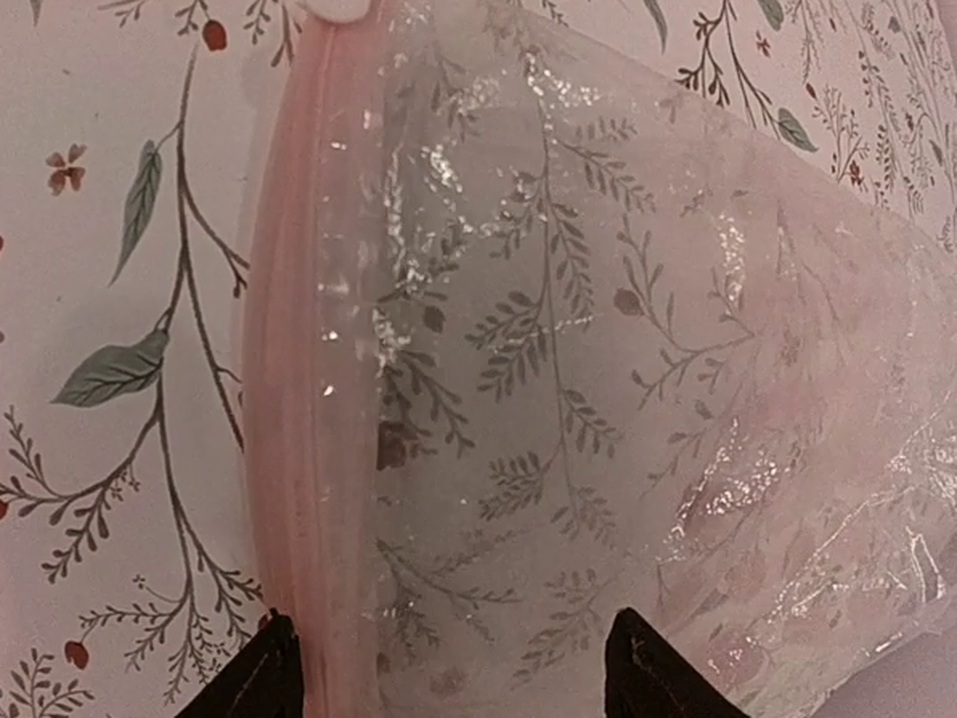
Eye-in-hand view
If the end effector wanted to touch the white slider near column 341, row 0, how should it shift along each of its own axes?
2.6 cm left, 11.8 cm up, 7.6 cm forward
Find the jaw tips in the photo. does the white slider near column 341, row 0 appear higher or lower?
higher
